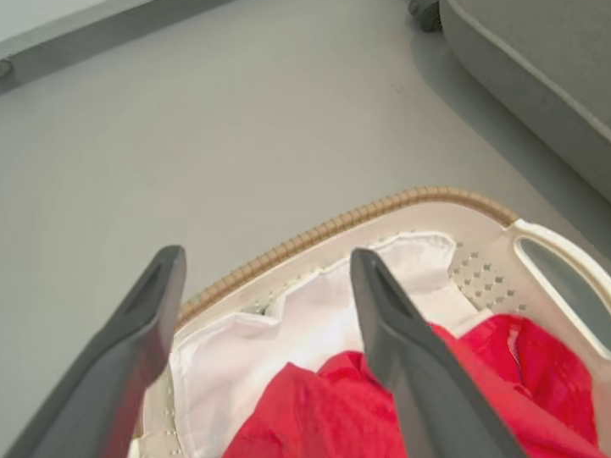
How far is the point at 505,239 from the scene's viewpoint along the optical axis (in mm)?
308

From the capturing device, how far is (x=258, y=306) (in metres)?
0.303

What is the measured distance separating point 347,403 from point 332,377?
22 mm

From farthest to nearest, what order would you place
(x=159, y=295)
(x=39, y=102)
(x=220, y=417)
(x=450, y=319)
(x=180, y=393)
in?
(x=39, y=102) > (x=450, y=319) > (x=220, y=417) > (x=180, y=393) > (x=159, y=295)

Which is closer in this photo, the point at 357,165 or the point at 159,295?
the point at 159,295

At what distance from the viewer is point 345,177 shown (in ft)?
1.584

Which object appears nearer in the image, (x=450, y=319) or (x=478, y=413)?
(x=478, y=413)

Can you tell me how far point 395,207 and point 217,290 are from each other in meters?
0.137

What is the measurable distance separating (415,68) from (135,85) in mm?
368

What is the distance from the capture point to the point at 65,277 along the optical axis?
1.306 feet

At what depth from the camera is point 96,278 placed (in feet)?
1.315

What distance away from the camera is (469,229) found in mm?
322

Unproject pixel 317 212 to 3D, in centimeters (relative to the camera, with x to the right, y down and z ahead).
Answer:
(1.3, -1.8, 45.9)

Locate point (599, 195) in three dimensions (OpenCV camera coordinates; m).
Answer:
(0.332, -0.039, 0.502)

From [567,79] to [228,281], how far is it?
0.360 meters

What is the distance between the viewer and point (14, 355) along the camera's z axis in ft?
1.181

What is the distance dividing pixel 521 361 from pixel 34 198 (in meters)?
0.493

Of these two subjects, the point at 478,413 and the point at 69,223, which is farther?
the point at 69,223

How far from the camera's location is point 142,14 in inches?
22.46

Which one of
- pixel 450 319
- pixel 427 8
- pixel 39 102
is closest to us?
pixel 450 319

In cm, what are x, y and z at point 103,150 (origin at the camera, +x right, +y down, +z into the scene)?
(-23.8, -9.5, 46.8)

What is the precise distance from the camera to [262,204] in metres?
0.456

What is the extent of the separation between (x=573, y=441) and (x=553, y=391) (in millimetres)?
57
